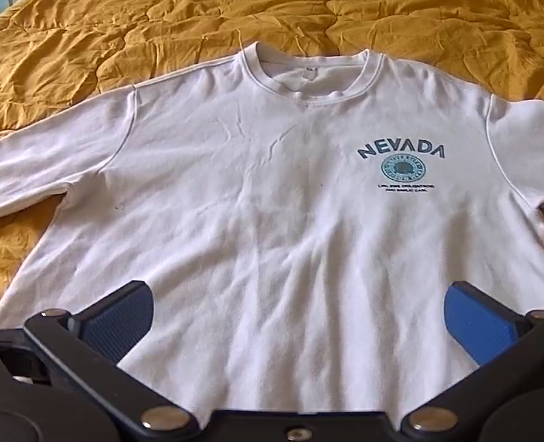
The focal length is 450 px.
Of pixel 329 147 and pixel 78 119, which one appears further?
pixel 78 119

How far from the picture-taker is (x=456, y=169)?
17.85 inches

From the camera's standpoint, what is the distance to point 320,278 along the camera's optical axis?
36.8cm

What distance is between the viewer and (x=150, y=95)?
584mm

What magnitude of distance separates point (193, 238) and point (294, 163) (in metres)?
0.138

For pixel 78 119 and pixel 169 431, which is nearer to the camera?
pixel 169 431

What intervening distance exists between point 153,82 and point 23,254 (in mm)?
309

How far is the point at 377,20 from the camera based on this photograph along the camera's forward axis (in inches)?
26.83

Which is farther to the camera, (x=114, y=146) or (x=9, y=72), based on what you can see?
(x=9, y=72)

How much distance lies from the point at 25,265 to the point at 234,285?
0.672ft

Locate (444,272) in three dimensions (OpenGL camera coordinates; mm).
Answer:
(141, -45, -355)

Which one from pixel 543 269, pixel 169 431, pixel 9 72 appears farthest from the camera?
pixel 9 72

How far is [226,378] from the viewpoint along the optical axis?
0.305 meters

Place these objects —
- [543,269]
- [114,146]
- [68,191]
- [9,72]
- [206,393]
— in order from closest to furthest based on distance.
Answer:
[206,393] → [543,269] → [68,191] → [114,146] → [9,72]

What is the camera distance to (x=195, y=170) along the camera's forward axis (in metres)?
0.479

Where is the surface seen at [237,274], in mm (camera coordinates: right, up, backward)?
(-29, -45, -378)

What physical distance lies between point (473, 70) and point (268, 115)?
31.1 centimetres

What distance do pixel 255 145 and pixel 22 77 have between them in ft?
1.441

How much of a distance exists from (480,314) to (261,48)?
0.572 meters

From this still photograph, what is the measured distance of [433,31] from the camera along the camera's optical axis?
0.632 m

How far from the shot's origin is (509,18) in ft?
2.322

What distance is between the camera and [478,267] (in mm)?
362

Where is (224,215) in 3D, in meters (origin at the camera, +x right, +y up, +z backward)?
(-0.045, 0.005, -0.429)
